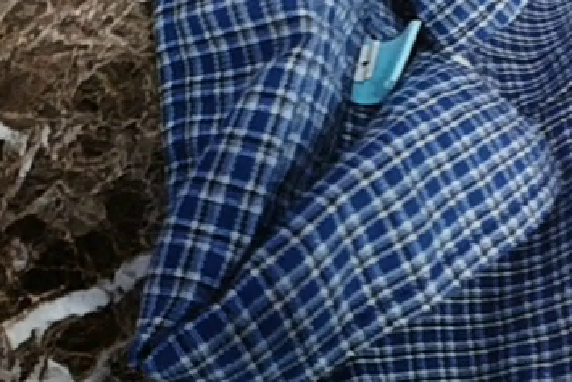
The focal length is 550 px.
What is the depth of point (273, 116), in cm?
10.4
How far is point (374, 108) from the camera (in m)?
0.122
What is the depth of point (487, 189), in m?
0.118
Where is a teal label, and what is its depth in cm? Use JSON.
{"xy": [381, 63], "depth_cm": 12.7}
